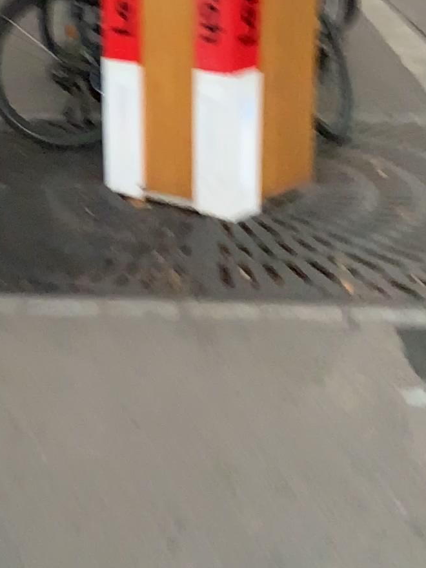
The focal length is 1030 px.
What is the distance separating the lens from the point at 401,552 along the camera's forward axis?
6.13 feet

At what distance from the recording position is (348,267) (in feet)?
10.2

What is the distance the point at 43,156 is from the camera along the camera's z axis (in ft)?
13.9

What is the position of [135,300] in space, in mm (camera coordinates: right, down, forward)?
(-214, 47, 2862)

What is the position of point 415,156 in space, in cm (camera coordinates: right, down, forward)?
(83, -52, 423)

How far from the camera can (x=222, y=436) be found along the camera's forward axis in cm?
221

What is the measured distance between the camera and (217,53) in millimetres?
3359

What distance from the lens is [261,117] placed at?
3.39m

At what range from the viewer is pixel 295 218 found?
354 centimetres

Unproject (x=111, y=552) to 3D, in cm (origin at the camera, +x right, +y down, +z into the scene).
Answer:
(-18, 46, 184)

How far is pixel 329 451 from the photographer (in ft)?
7.11

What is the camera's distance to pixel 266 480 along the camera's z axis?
206cm
